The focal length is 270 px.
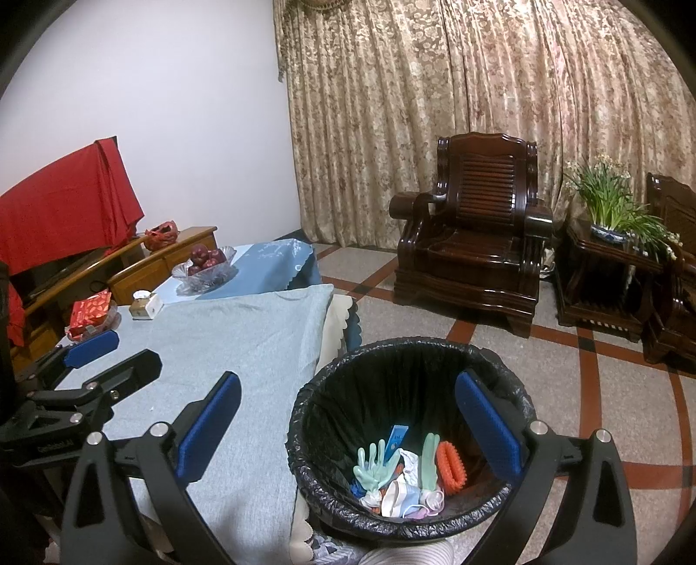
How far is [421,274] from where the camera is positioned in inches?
54.36

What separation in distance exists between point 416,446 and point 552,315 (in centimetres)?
128.7

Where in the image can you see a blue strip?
(397, 437)

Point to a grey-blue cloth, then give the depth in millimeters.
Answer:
(244, 339), 565 millimeters

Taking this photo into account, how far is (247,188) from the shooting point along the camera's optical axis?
85.53 inches

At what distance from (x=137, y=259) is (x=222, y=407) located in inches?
72.08

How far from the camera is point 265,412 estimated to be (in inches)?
15.17

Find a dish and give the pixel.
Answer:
[112,319]

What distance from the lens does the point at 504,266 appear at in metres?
1.083

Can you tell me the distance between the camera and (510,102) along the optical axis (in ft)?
3.953

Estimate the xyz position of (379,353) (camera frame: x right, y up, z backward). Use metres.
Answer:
(0.054, -0.100, -0.456)

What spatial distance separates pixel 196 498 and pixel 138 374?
0.289 meters

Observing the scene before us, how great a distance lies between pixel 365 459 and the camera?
1.514ft

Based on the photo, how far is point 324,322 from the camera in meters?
0.583

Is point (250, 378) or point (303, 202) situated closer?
point (250, 378)

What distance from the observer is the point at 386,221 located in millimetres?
2301

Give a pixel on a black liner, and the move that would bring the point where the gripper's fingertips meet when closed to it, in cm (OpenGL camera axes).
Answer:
[409,352], offset (10.6, -6.2, -32.6)

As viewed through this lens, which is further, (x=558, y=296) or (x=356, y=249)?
(x=356, y=249)

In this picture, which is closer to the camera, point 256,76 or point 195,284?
point 195,284

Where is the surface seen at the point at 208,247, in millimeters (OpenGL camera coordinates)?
(-935, 324, -1594)

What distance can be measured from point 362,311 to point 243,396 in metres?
1.168
